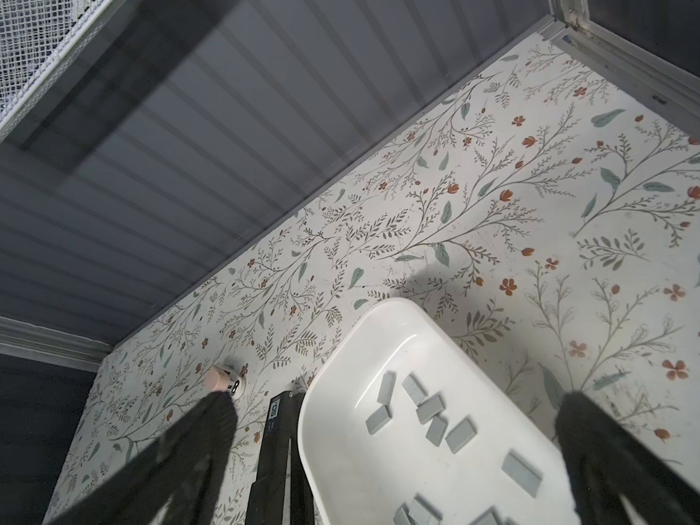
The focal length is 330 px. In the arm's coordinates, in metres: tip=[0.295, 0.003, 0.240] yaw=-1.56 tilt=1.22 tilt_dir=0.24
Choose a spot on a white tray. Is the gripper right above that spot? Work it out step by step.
White tray: at (366, 472)
Where the gripper would land: (556, 469)
Offset right in the picture ≈ -0.168 m
Offset up in the picture ≈ 0.007 m
Picture right, in the arm's axes = (cos(yaw), sin(yaw)) = (cos(-1.56), sin(-1.56)) = (0.011, -1.000)
Picture up, in the arm's axes = (-sin(yaw), cos(yaw)) = (1.000, 0.011)
Move = offset right · picture right + offset up · picture up = -0.168 · (0.011, -1.000) + 0.007 · (1.000, 0.011) = (0.005, 0.168) m
Target = tip + move = (0.295, 0.003) + (0.005, 0.168) = (0.300, 0.171) m
Distance to move = √(0.005² + 0.168²) = 0.168 m
Lined up (within 0.02 m)? 0.168 ≥ 0.02, so no
